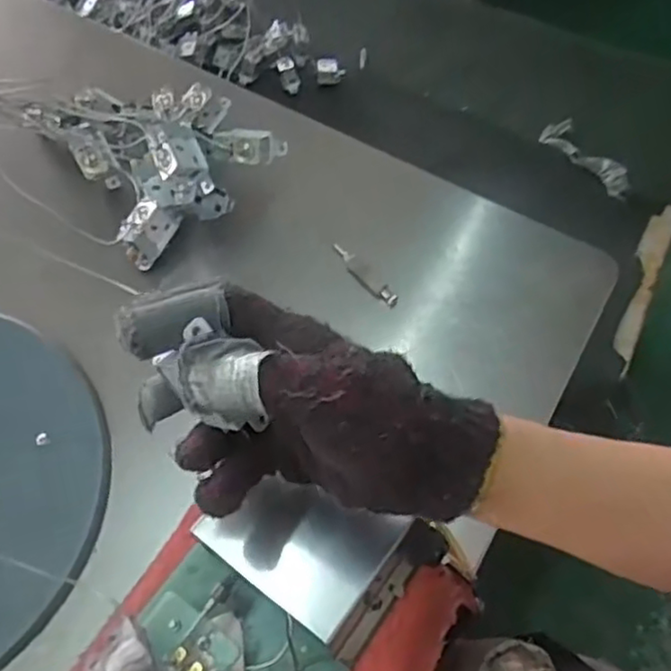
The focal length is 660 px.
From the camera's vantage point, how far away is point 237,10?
3.599 feet

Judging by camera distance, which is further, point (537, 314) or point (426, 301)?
point (426, 301)

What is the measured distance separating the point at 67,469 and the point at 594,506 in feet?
1.26

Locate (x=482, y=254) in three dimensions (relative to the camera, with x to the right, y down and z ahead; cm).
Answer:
(14.2, -7.9, 64.1)

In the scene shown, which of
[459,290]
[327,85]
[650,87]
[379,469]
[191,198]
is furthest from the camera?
[327,85]

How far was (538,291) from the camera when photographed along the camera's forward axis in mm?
599

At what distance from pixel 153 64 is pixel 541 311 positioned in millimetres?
518

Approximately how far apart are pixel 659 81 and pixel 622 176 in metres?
0.14

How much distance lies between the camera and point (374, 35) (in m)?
1.09

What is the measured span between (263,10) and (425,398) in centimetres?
97.3

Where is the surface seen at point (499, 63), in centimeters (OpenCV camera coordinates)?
(26.6, -44.1, 107.3)

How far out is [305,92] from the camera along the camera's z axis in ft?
3.59

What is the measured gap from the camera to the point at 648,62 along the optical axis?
0.95 meters

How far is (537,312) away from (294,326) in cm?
35.1

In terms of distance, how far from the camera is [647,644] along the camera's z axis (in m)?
1.26

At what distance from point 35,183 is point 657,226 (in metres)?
0.80

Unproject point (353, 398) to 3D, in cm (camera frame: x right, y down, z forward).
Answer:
(0.7, 2.6, 27.1)

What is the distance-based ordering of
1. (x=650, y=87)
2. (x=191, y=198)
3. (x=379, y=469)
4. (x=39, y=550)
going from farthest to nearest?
(x=650, y=87) > (x=191, y=198) > (x=39, y=550) > (x=379, y=469)

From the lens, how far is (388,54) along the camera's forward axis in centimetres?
109.8

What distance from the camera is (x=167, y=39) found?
1.05m

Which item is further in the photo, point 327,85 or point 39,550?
point 327,85

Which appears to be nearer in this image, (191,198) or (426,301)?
(191,198)

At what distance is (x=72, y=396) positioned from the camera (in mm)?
540
